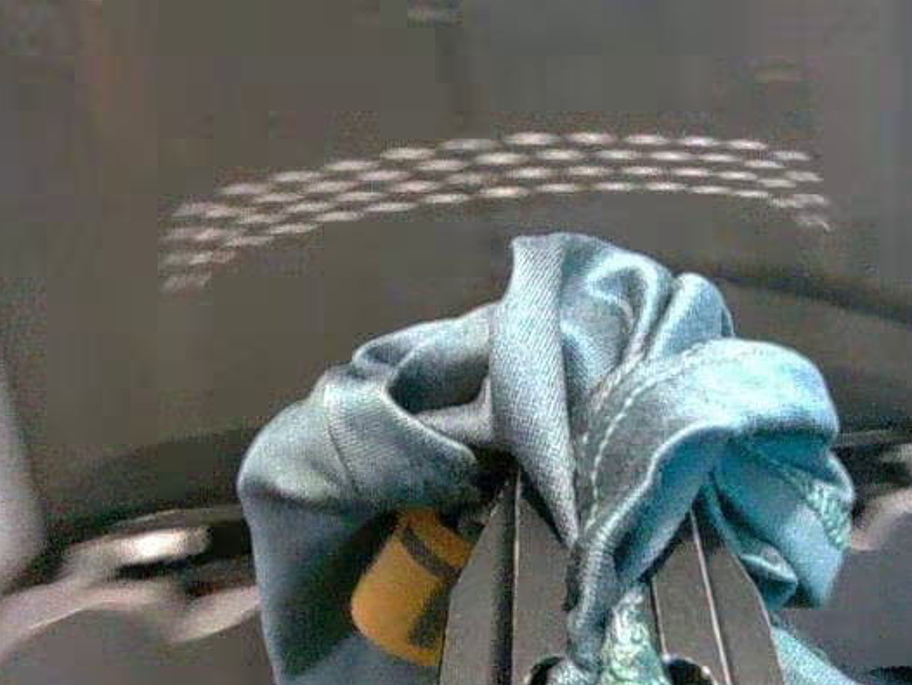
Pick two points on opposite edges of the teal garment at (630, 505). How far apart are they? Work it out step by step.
Real size ≈ 8.6 cm
Opposite edges: (245, 505), (850, 505)
Size in the image = 850 - 245 = 605 px
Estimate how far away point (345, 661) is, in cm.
12.0
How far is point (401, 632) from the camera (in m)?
0.11
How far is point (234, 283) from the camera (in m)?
0.26
